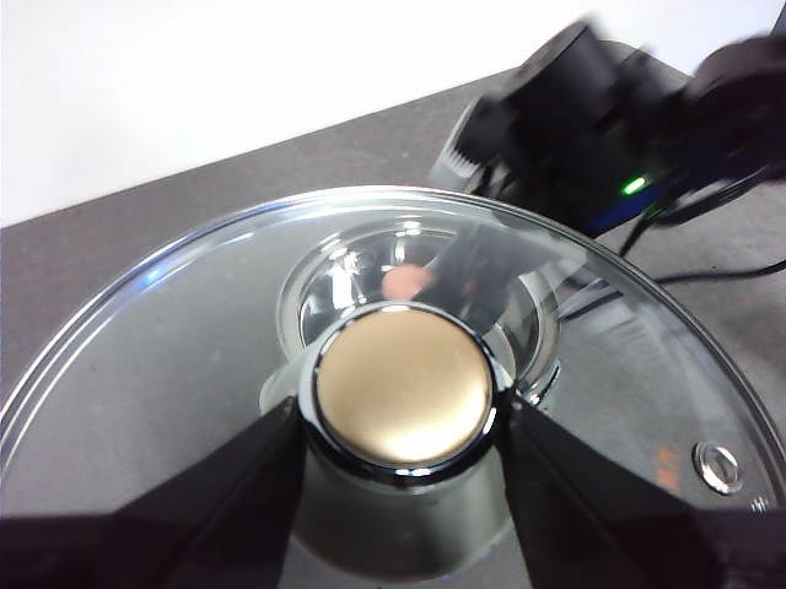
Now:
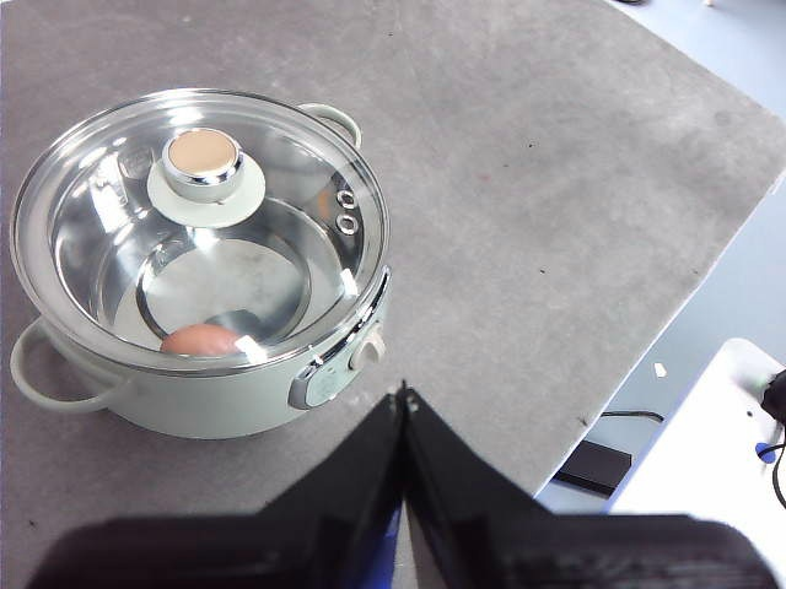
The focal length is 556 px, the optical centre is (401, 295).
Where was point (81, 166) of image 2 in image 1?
[330, 257]
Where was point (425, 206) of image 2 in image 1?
hidden
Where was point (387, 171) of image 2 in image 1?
hidden
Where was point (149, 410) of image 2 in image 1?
hidden
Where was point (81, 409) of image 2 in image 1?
hidden
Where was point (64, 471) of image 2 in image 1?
hidden
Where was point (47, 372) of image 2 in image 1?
hidden
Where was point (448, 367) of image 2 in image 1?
hidden
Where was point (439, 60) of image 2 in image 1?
hidden
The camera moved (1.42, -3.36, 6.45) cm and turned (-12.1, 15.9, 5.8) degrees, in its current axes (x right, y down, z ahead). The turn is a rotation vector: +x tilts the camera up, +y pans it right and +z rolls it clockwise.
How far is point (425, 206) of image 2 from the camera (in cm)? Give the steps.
Match in image 1: hidden, so can't triangulate
Depth by eye ≈ 60.5 cm
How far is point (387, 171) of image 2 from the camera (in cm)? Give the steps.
Match in image 1: hidden, so can't triangulate
Depth by eye ≈ 62.0 cm
